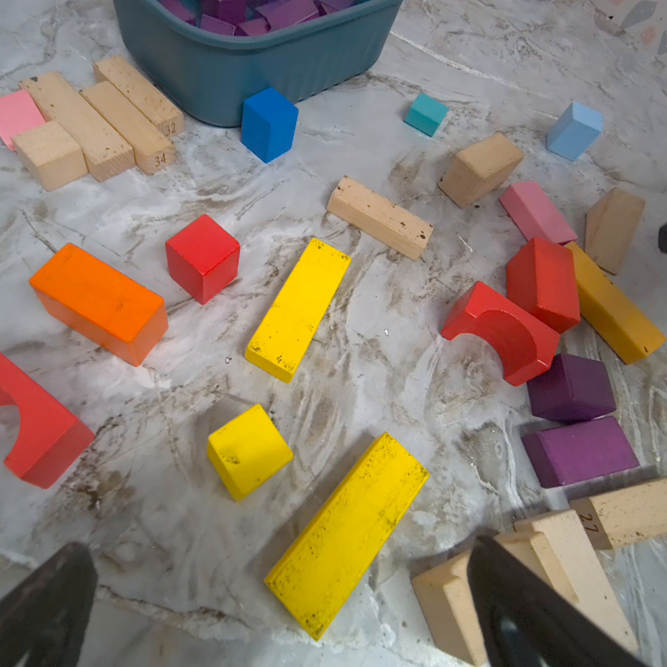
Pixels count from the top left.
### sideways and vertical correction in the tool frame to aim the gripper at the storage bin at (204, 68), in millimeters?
left 49mm; up 128mm

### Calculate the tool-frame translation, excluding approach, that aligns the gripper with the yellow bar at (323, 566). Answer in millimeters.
right 18mm; down 63mm

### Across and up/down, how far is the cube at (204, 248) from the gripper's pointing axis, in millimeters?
left 41mm; up 40mm

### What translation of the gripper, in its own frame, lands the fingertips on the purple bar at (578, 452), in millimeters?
right 165mm; down 56mm; forward 98mm

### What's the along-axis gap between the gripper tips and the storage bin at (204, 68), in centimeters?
~22.9cm

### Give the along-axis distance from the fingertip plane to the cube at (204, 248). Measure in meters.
~0.137m

